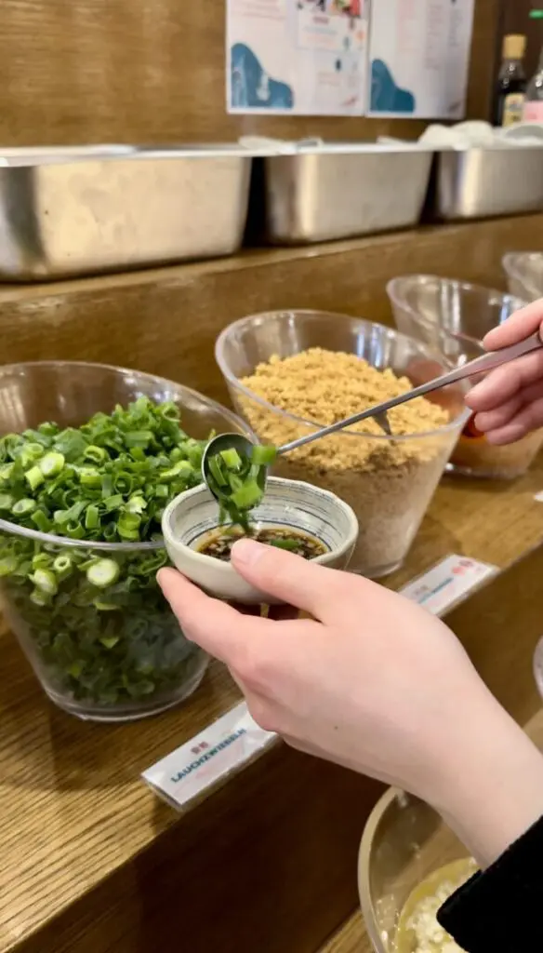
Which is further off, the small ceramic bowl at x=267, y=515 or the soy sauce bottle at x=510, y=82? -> The soy sauce bottle.
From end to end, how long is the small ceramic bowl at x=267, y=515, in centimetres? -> About 11.2 centimeters.
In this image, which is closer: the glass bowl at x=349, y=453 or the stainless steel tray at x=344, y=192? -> The glass bowl.
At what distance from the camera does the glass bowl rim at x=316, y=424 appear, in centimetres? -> About 94.9 centimeters.
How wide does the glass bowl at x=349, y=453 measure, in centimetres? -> About 20.2 centimeters.
